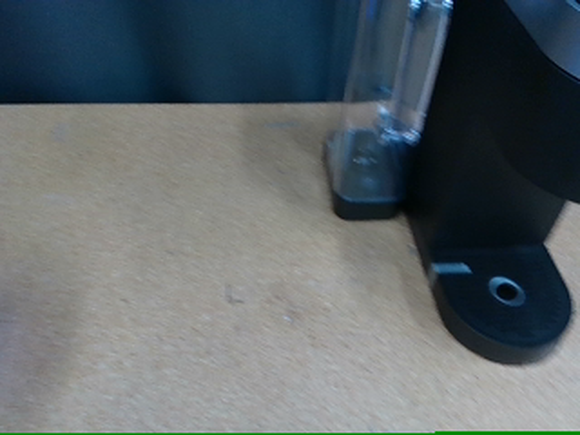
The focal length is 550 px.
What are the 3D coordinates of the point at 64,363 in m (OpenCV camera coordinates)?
(-0.197, 0.123, 0.470)

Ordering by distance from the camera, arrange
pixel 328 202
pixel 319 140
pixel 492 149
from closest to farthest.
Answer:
pixel 492 149, pixel 328 202, pixel 319 140

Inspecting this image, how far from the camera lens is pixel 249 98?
28.94 inches

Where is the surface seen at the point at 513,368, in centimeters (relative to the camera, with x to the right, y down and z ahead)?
(18.8, 13.3, 49.0)

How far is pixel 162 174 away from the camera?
62.9 cm

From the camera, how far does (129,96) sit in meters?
0.722

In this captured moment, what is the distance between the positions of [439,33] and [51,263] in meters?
0.406

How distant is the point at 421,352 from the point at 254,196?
0.244m

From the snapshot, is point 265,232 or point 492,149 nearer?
point 492,149

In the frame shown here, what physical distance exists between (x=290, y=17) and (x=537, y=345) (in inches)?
17.61

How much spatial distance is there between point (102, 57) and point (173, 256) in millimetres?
291

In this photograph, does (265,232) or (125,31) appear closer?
(265,232)

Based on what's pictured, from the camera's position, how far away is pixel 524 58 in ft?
1.131

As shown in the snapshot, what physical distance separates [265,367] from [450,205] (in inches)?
8.48

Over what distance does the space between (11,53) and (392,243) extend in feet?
1.650

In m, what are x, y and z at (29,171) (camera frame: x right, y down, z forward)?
(-0.298, -0.051, 0.620)

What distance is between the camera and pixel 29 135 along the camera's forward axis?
2.172ft

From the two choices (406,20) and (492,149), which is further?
(492,149)

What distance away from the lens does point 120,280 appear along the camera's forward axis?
0.530 m

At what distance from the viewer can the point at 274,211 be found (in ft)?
1.973

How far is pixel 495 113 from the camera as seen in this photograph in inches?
15.25

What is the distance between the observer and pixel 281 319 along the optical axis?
51.0 cm

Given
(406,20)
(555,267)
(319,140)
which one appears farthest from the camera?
(319,140)
